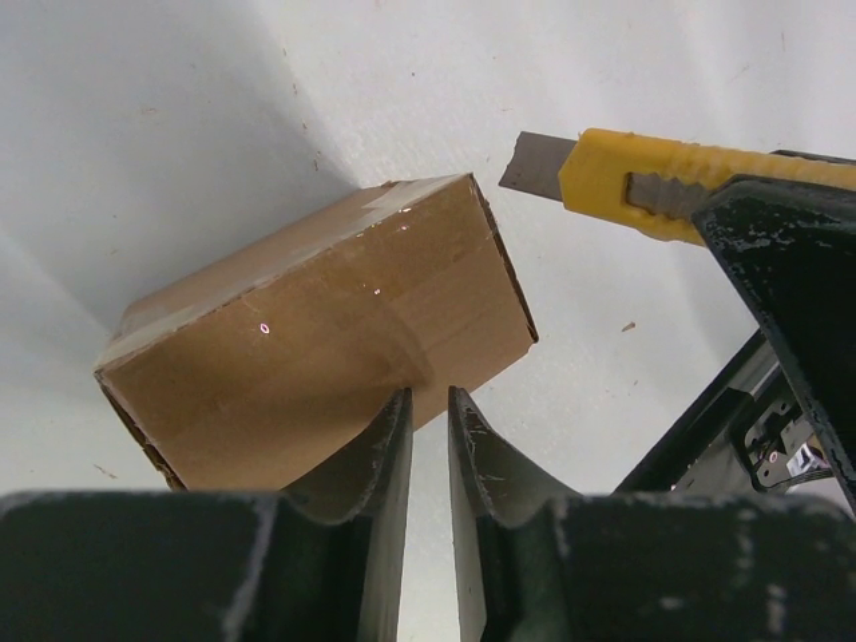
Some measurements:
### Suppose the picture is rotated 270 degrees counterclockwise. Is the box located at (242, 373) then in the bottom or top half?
top

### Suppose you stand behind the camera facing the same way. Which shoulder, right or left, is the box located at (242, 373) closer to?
left

